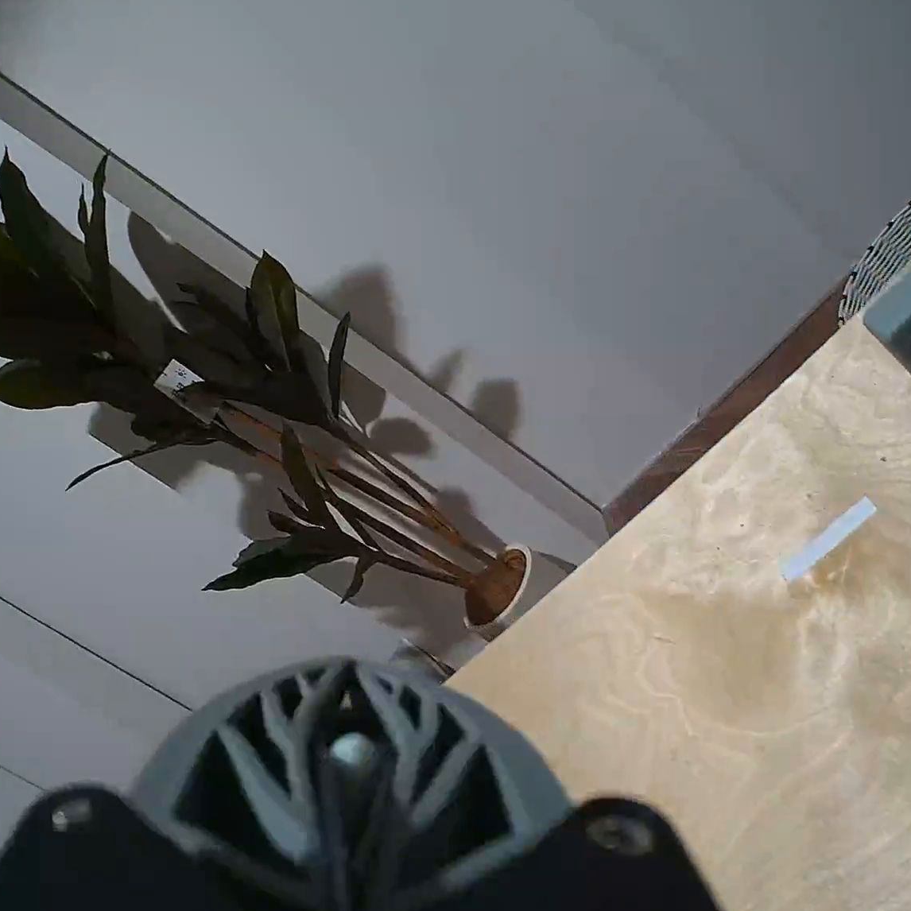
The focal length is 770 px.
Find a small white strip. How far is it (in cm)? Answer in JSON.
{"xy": [848, 525], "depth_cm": 28.3}
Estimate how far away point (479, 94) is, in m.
1.478
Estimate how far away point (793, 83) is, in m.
1.224
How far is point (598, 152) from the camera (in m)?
1.501
